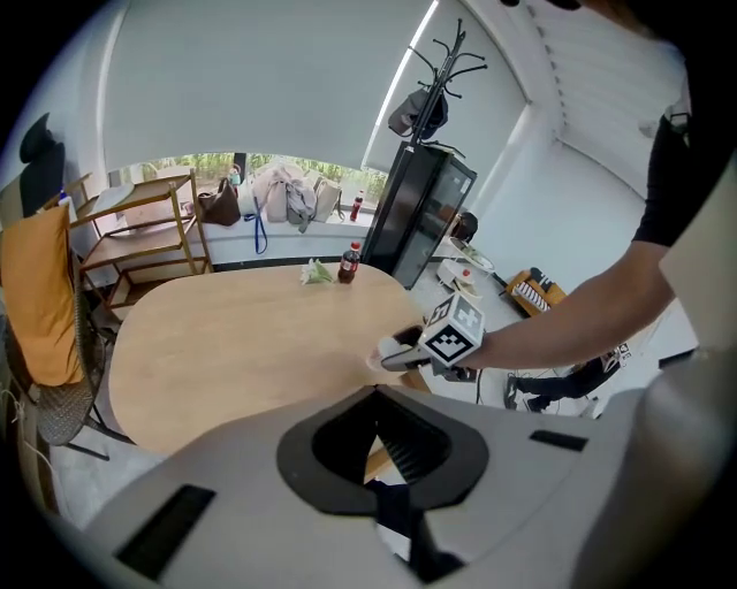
Depth comparison of the surface at (x=393, y=217) and the surface at (x=461, y=347): the farther is the surface at (x=393, y=217).
Measured from the camera, the black cabinet at (x=423, y=219) is nine hundred ninety-four millimetres away.
Looking at the surface at (x=418, y=212) and the surface at (x=314, y=242), what sits nearer the lens is the surface at (x=418, y=212).
In this image, the depth of the surface at (x=343, y=227) is roughly one thousand two hundred thirty-eight millimetres.
Looking at the surface at (x=526, y=264) and the surface at (x=491, y=382), the camera sits closer to the surface at (x=491, y=382).
